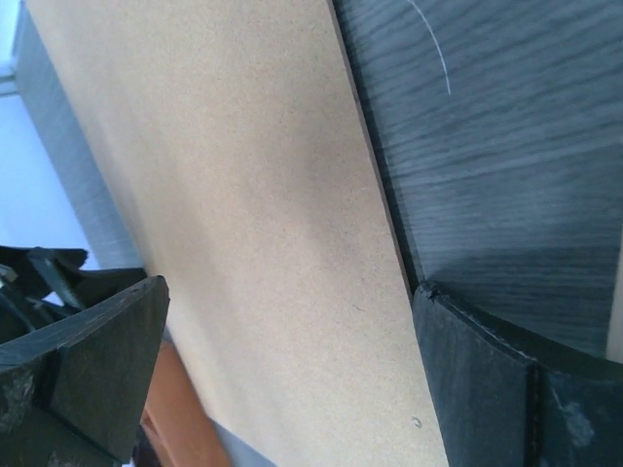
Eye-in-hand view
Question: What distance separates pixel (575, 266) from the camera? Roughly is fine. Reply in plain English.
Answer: The range from the camera to pixel (575, 266) is 11 cm.

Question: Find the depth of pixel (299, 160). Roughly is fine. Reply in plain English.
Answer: The camera sees pixel (299, 160) at a depth of 17 cm.

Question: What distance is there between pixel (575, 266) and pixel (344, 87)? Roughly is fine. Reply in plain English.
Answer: The segment joining pixel (575, 266) and pixel (344, 87) has a length of 9 cm.

